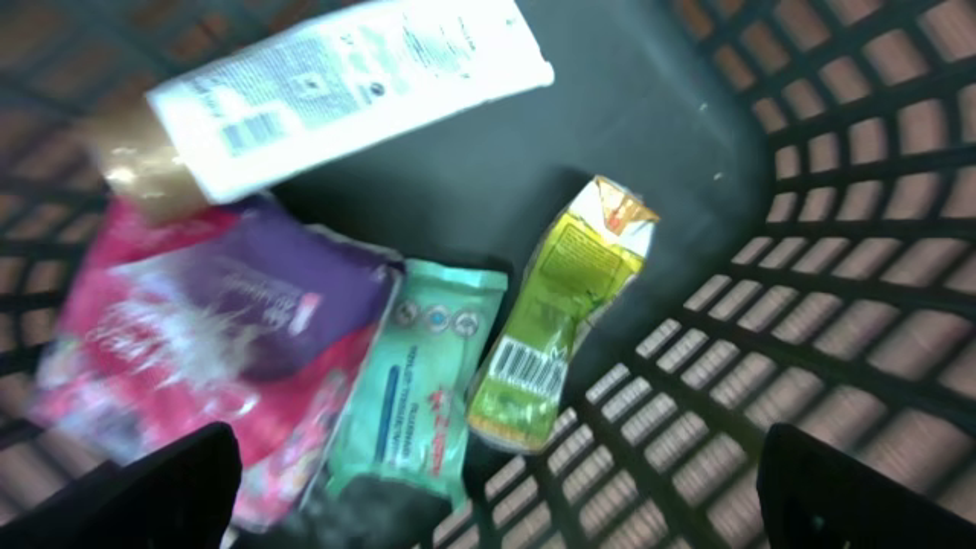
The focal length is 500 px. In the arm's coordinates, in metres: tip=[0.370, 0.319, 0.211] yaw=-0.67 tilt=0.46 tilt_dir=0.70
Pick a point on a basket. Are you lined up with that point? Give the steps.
Basket: pixel (773, 112)
Where the gripper would land: (456, 339)
Offset right in the picture ≈ 0.167 m
Offset up in the picture ≈ 0.122 m
Picture right, in the arm's axes = (cos(yaw), sin(yaw)) = (cos(-0.67), sin(-0.67)) = (0.784, -0.621)
Picture up, in the arm's axes = (-sin(yaw), cos(yaw)) = (0.621, 0.784)
Move = offset right × picture right + offset up × picture up = 0.167 × (0.784, -0.621) + 0.122 × (0.621, 0.784) = (0.207, -0.008) m
Goal = tip + move = (0.370, 0.319) + (0.207, -0.008) = (0.577, 0.311) m
Length of the move = √(0.207² + (-0.008)²) = 0.207 m
Lined up (within 0.02 m)? 0.207 ≥ 0.02, so no
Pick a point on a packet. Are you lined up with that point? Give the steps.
Packet: pixel (590, 252)
Where the gripper would land: (456, 339)
Offset right in the picture ≈ 0.061 m
Offset up in the picture ≈ 0.045 m
Picture right, in the arm's axes = (cos(yaw), sin(yaw)) = (cos(-0.67), sin(-0.67)) = (0.784, -0.621)
Picture up, in the arm's axes = (-sin(yaw), cos(yaw)) = (0.621, 0.784)
Move = offset right × picture right + offset up × picture up = 0.061 × (0.784, -0.621) + 0.045 × (0.621, 0.784) = (0.076, -0.003) m
Goal = tip + move = (0.370, 0.319) + (0.076, -0.003) = (0.446, 0.316) m
Length of the move = √(0.076² + (-0.003)²) = 0.076 m
Lined up (within 0.02 m)? 0.076 ≥ 0.02, so no
